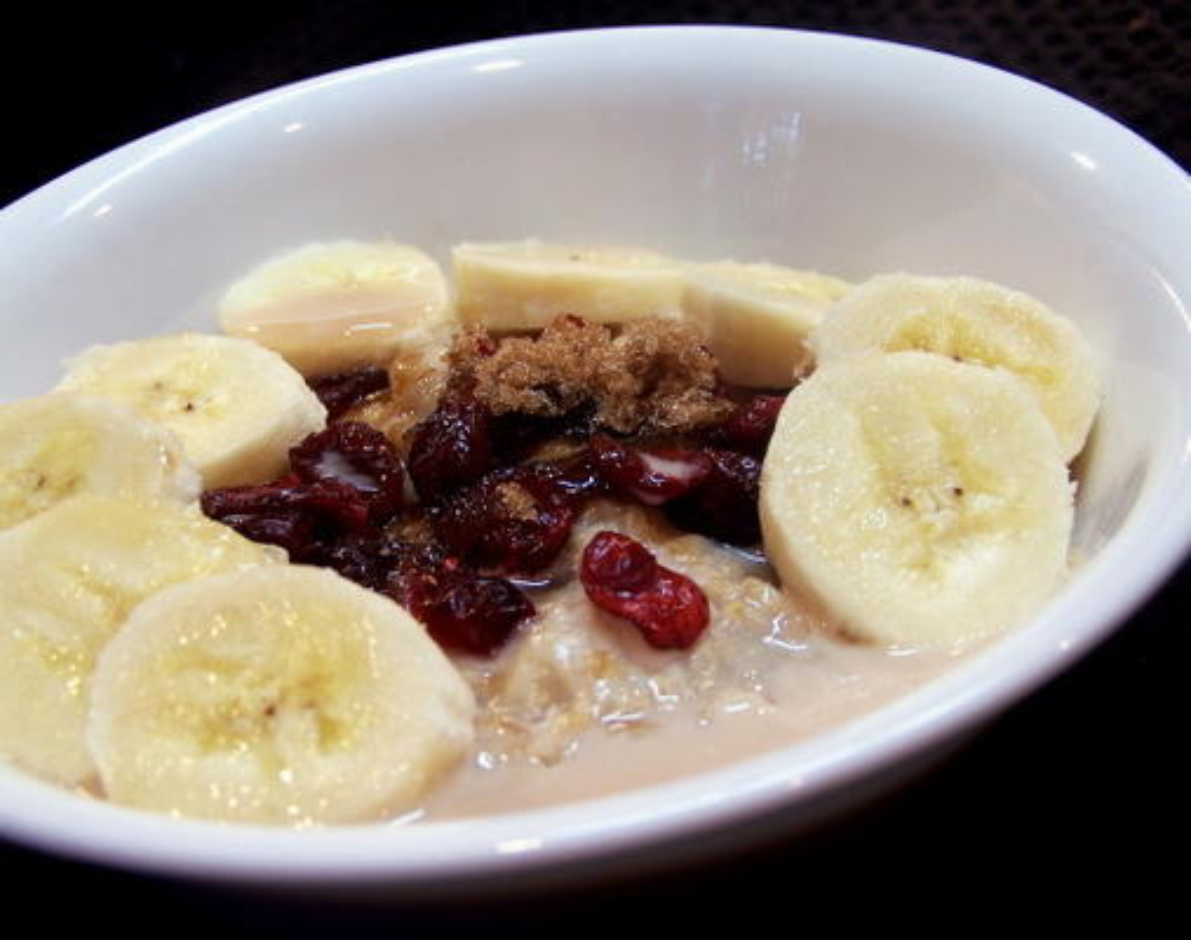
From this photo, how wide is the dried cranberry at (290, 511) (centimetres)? about 0.8 cm
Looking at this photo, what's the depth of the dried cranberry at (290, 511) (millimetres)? about 198 mm
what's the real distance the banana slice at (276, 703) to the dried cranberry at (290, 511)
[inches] about 1.3 in
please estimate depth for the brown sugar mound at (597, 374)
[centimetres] about 20.8 cm
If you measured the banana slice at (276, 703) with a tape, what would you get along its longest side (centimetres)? about 3.2 cm
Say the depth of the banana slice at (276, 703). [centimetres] about 16.8 cm
